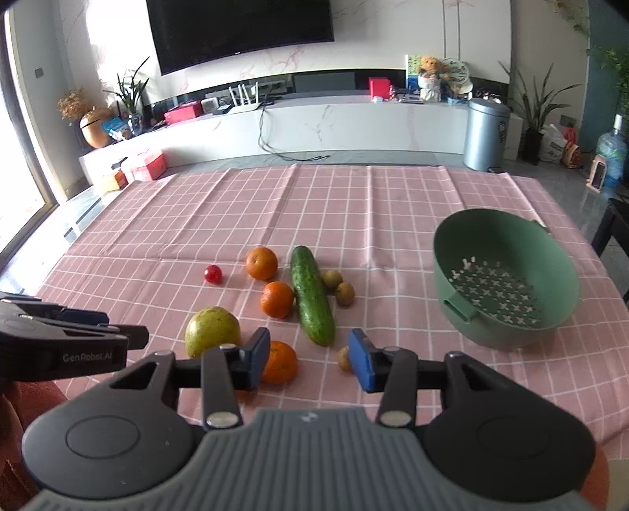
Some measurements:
Input: Guess how far the metal bin seen at 485,133 is from the lens.
Output: The camera sees the metal bin seen at 485,133 at a depth of 4.2 ft.
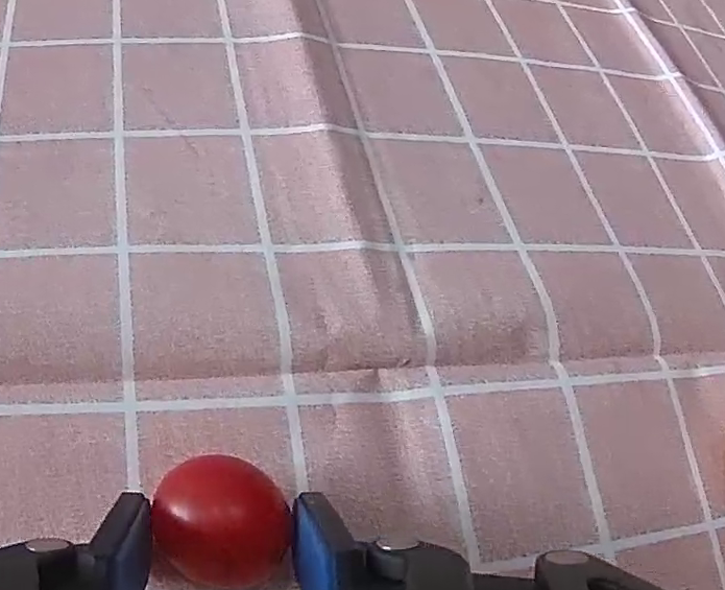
Input: Guess how far pixel 167,230 is from the lens.
Output: The camera sees pixel 167,230 at a depth of 0.7 ft.
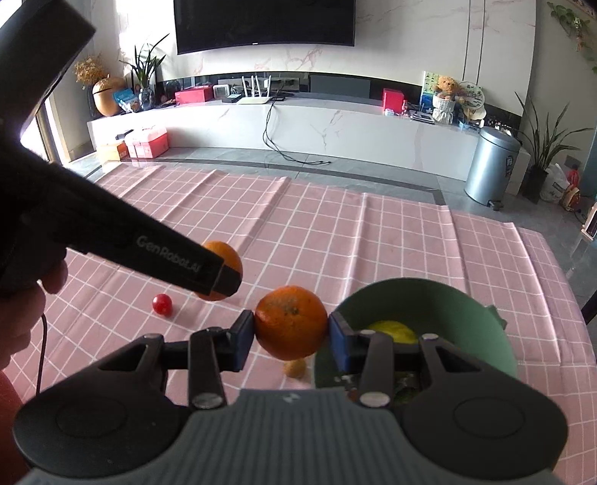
Input: Guess how far the small brownish fruit seen at 295,368 is from the lens.
Output: The camera sees the small brownish fruit seen at 295,368 at a depth of 0.9 ft.
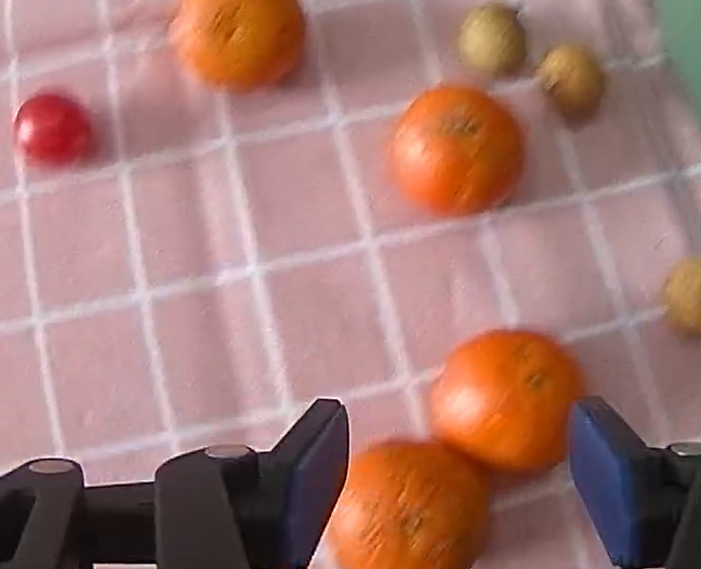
Input: Guess how far the cherry tomato seen at 54,128 is from the lens.
Output: The camera sees the cherry tomato seen at 54,128 at a depth of 0.8 ft.
